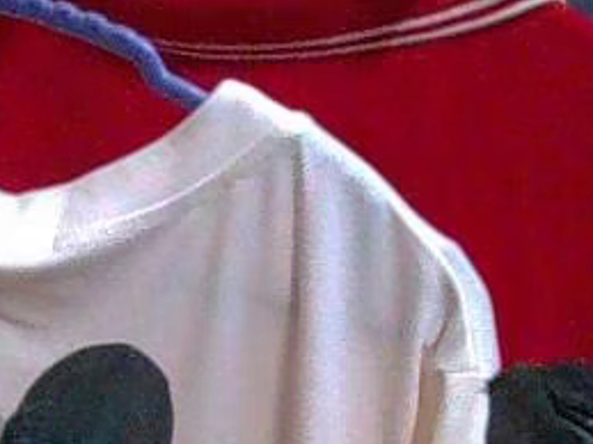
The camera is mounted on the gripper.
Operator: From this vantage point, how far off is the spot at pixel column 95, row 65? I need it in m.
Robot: 0.332 metres
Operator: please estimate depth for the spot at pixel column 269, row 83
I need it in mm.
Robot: 314 millimetres
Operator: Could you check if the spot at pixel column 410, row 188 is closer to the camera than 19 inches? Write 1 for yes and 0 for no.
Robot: 1
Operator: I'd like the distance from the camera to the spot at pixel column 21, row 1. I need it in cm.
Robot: 25.3 centimetres
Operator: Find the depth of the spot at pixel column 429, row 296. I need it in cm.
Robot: 25.5 centimetres
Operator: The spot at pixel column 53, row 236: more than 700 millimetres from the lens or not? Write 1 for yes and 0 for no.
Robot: 0
